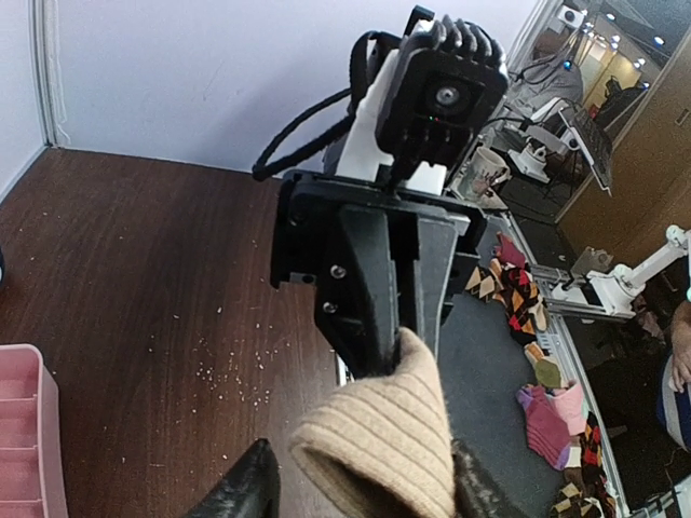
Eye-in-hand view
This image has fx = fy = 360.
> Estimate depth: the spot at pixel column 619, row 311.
Roughly 33.1 in.
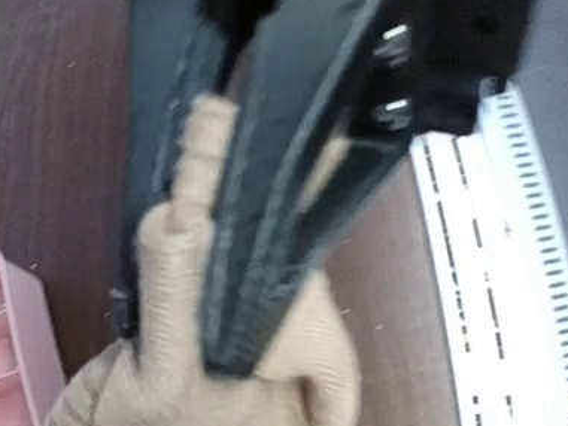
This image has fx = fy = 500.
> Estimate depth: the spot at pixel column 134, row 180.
Roughly 3.2 in.
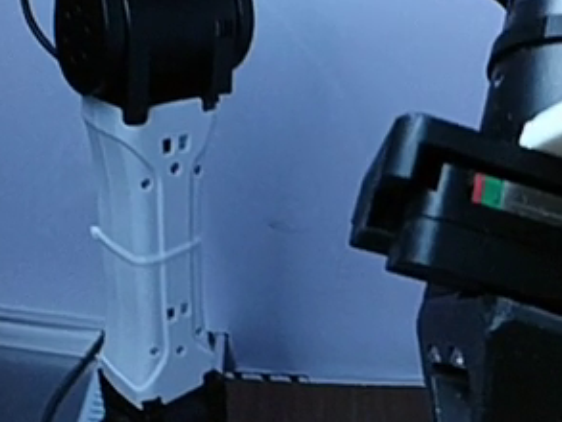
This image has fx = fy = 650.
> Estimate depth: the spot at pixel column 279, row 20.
Roughly 21.7 in.
